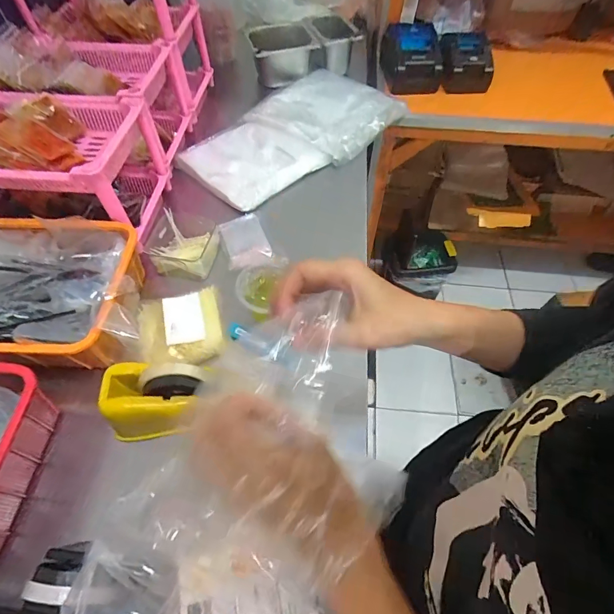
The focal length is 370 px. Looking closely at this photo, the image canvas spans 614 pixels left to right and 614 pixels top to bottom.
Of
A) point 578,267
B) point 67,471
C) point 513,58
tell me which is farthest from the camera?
point 578,267

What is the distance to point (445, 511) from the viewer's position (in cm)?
31.9

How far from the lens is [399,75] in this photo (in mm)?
990

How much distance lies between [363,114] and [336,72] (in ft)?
0.870

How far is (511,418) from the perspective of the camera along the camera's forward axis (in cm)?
25.6

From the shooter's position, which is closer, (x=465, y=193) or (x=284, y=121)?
(x=284, y=121)

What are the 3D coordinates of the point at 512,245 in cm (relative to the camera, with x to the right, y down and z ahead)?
(84.6, -25.3, 153.7)

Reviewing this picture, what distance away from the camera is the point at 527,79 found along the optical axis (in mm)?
1165

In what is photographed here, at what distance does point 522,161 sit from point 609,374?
1433 millimetres

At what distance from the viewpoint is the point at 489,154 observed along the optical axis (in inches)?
52.32

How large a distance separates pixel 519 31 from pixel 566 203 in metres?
0.659

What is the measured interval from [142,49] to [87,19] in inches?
7.83

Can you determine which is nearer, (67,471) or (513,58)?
(67,471)

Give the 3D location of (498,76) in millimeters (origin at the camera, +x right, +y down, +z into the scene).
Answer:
(589, -710, 1150)

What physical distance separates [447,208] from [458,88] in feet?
1.425

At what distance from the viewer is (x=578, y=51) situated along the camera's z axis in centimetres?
110.9

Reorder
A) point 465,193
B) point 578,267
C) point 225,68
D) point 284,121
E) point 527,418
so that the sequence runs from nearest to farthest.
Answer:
point 527,418 → point 284,121 → point 225,68 → point 465,193 → point 578,267

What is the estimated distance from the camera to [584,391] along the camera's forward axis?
0.710 ft

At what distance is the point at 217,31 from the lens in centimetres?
97.0

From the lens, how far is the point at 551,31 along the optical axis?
1129 mm

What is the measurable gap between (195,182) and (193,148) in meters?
0.081

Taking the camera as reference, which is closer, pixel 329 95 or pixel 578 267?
pixel 329 95

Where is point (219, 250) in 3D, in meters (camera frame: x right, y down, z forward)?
(-0.157, -0.101, 0.667)
